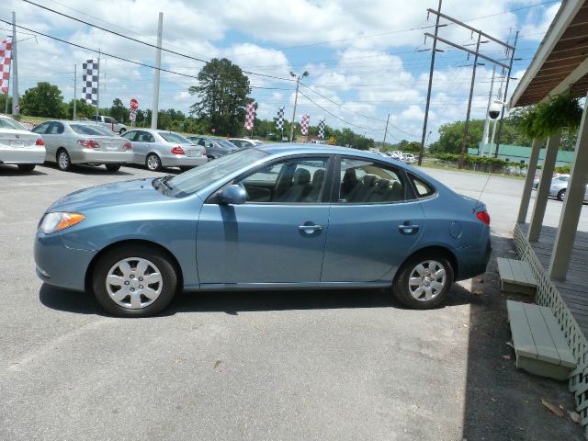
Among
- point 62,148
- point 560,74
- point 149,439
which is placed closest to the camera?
point 149,439

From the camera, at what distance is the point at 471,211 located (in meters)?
4.81

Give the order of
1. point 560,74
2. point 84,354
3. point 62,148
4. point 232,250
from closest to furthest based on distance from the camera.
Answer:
1. point 84,354
2. point 232,250
3. point 560,74
4. point 62,148

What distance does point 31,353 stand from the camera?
10.4 ft

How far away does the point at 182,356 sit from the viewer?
10.9ft

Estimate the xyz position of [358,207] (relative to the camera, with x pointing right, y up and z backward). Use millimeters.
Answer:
(622, 128, -4328)

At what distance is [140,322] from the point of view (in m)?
3.79

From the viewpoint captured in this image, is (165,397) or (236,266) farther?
(236,266)

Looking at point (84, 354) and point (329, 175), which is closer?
point (84, 354)

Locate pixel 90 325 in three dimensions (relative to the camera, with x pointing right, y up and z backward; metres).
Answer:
(-1.65, -0.86, -3.66)

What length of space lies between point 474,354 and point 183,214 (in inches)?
108

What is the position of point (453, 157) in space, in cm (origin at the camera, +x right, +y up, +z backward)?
(2046, 808, -5784)

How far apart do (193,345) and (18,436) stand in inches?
52.2

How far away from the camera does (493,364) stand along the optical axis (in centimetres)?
369

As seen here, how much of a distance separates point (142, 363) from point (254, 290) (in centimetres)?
133

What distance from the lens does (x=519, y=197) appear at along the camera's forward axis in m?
20.7

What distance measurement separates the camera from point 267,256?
159 inches

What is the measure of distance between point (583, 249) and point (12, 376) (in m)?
7.79

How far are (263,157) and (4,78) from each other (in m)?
21.7

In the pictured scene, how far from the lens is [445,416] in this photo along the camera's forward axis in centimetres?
291

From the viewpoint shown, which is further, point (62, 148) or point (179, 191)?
point (62, 148)

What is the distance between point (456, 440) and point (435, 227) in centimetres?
227

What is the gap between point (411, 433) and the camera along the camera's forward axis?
272cm
